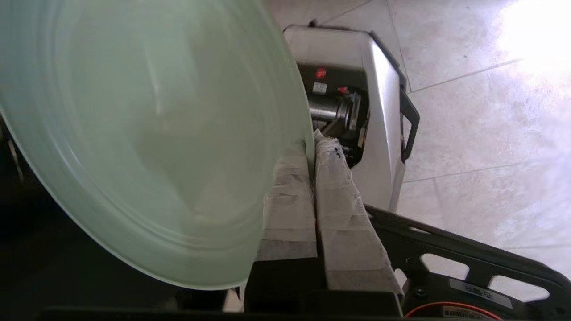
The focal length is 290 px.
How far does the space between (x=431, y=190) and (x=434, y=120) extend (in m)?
0.275

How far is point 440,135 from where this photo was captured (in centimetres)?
100.4

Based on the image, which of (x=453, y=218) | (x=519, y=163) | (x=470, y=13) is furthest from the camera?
(x=453, y=218)

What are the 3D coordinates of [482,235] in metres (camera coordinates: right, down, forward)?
(0.738, 0.279, 1.081)

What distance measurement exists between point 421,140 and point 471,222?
0.373 metres

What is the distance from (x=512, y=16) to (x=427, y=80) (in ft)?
0.866

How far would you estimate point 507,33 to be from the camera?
2.687 ft

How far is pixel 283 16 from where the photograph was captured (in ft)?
3.468

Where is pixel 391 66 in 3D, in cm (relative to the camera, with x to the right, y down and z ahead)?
(28.0, -25.5, 76.6)

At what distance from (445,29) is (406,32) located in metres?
0.113

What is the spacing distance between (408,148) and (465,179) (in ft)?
1.087

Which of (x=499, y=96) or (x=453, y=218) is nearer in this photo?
(x=499, y=96)

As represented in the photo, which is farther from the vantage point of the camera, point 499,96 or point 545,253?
point 545,253

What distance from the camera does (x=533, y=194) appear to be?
95.8cm

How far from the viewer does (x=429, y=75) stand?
37.14 inches

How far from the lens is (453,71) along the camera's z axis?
2.995 feet

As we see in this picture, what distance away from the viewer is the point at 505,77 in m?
0.863

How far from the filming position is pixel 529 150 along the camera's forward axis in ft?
2.995

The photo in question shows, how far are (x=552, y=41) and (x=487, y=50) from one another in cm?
14.7

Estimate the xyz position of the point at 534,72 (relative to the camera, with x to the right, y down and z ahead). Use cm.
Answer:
(72.1, -26.1, 83.0)

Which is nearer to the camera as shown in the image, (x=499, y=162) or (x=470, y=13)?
(x=470, y=13)

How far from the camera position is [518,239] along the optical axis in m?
1.035

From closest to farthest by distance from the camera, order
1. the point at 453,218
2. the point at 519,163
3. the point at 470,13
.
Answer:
the point at 470,13, the point at 519,163, the point at 453,218
